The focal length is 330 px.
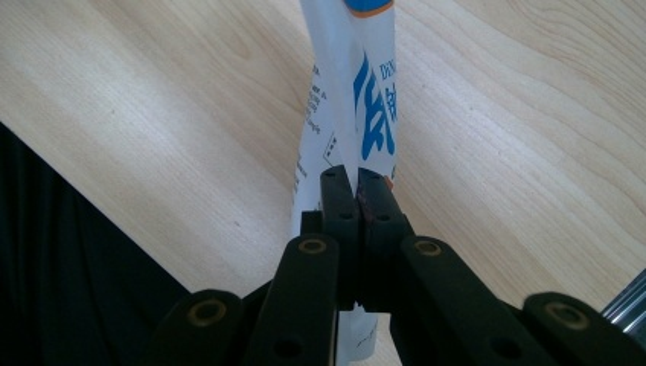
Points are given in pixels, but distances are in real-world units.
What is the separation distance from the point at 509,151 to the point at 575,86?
0.188ft

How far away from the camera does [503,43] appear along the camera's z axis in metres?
0.203

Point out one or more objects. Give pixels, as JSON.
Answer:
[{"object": "packet", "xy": [358, 115]}]

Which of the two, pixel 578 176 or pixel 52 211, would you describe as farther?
pixel 52 211

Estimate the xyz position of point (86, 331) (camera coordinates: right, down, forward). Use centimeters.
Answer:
(-17.5, 11.0, 24.3)

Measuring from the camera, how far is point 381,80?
0.381 ft

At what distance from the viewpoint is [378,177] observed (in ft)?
0.354

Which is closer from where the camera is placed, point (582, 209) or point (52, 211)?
point (582, 209)

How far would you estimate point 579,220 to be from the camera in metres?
0.210

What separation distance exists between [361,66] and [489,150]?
0.141 metres

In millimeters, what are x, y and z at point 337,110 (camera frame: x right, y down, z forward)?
(4, -21, 96)

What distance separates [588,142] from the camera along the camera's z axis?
0.679 feet

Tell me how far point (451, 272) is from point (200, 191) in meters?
0.174

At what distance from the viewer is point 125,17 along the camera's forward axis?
200 millimetres

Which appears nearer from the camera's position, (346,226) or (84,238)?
(346,226)

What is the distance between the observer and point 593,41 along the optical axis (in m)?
0.203

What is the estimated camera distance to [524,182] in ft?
0.683

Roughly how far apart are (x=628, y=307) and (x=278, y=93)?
0.263 metres
